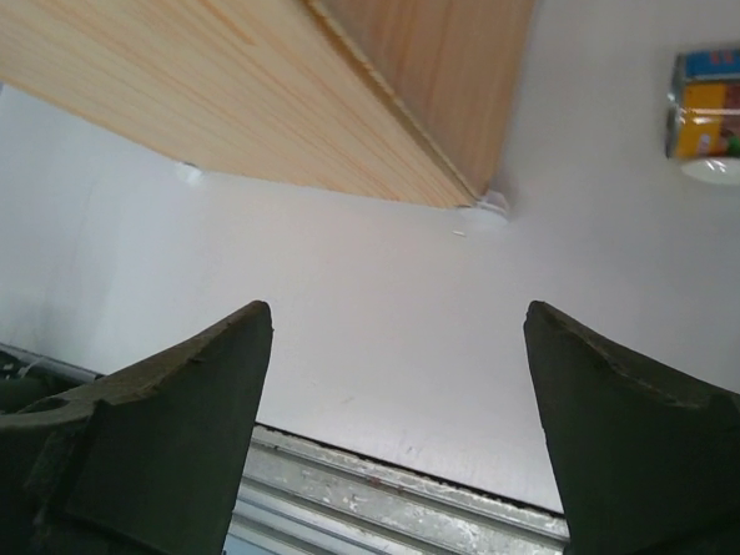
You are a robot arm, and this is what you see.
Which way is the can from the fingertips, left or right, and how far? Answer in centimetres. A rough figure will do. 18 cm right
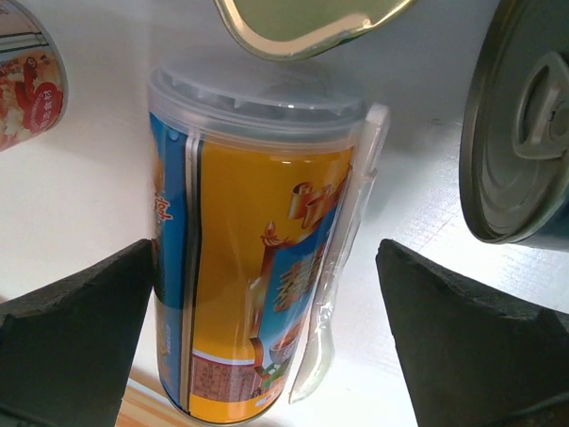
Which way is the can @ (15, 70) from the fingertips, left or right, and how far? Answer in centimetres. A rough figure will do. 10 cm left
